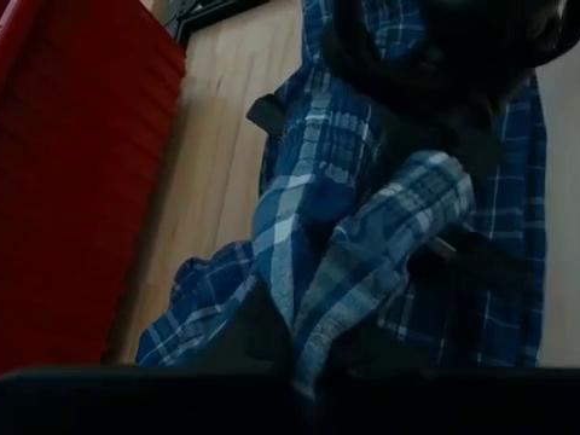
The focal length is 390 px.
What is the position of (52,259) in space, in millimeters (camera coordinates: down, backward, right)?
(37, -331, -212)

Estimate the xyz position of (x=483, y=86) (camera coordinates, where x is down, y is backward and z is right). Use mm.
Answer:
(-66, -206, 98)

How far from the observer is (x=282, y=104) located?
240 mm

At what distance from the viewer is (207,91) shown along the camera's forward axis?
54.6 cm

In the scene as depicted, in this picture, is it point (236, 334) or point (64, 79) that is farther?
point (64, 79)

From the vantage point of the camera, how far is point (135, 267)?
466 mm

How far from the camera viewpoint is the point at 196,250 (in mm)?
437

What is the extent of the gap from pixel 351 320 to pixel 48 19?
0.395 meters

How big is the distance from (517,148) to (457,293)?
12.5 cm

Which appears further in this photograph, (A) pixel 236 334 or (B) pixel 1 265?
(B) pixel 1 265

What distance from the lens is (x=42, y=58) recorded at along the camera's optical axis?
326mm

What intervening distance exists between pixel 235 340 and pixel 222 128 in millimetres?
460

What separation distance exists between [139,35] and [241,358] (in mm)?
472

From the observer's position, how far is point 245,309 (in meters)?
0.078

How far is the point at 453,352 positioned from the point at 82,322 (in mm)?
322

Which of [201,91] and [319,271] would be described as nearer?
[319,271]

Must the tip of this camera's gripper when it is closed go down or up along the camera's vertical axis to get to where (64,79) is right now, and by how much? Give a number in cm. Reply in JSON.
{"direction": "up", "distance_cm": 14.9}

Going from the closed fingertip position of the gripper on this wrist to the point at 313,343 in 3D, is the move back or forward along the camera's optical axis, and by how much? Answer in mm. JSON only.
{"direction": "back", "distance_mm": 33}

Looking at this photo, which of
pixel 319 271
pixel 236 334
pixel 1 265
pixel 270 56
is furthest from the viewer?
pixel 270 56

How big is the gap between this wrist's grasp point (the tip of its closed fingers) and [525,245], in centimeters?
24.9

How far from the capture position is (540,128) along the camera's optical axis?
322mm

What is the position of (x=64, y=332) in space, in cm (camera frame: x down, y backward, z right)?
(10.6, -34.1, -20.7)

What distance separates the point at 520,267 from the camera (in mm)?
210

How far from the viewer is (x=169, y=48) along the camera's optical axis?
0.486 meters

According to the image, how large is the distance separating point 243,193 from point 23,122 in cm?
22.1

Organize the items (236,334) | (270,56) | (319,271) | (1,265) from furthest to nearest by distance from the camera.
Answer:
(270,56)
(1,265)
(319,271)
(236,334)

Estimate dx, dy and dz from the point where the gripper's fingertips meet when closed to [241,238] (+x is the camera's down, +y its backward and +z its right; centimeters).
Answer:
(0.3, -30.6, -5.4)
